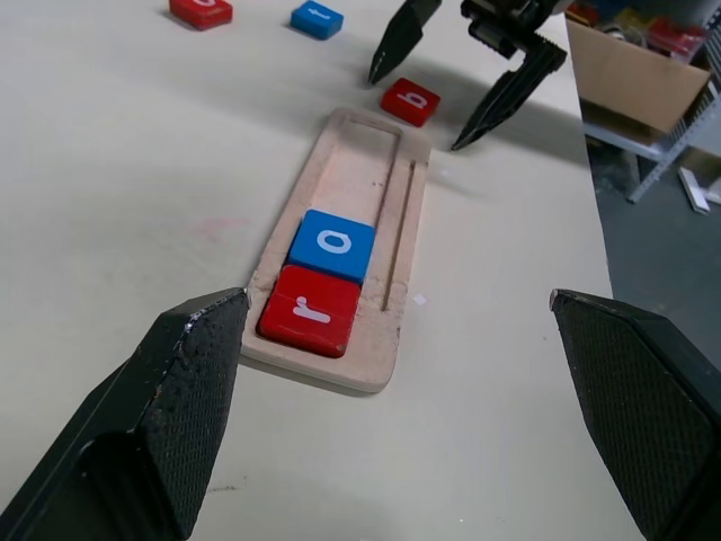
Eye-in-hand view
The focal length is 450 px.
Which has more distance from the camera: the surface at (254, 339) or the surface at (647, 493)? Reply in plain English. -> The surface at (254, 339) is further.
Which is at a greater distance from the camera, the surface at (347, 109) or the surface at (344, 331)? Reply in plain English. -> The surface at (347, 109), I'd say.
Let me know the depth of the surface at (292, 373). Reply in plain English. -> Roughly 0.158 m from the viewpoint.
Now find how far the surface at (647, 493) is from the surface at (292, 373). Reply in plain English. -> roughly 0.112 m
Estimate the distance from the camera to the surface at (358, 442). Reply in plain English. -> I'd say 0.147 m.
